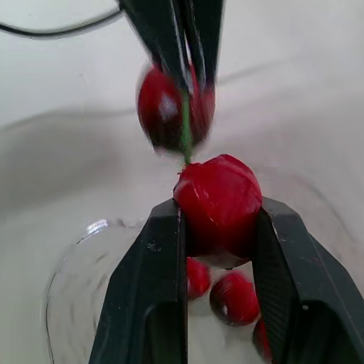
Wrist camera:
measured depth of the spot at pixel x=75, y=77: 31.1 cm
Distance (the spot at pixel x=156, y=262, the stem located at x=186, y=135): 3.9 cm
the spot at pixel x=117, y=293 distance to camera: 6.3 cm
the stem located at x=186, y=135 distance to camera: 9.0 cm
the spot at pixel x=41, y=96 or the spot at pixel x=156, y=262 in front: The spot at pixel x=156, y=262
straight-line distance the spot at pixel x=28, y=92 to the spot at pixel x=75, y=77: 4.8 cm
the spot at pixel x=28, y=92 distance from lens: 31.2 cm
true distance the spot at pixel x=117, y=293 to the spot at pixel x=283, y=227: 3.9 cm
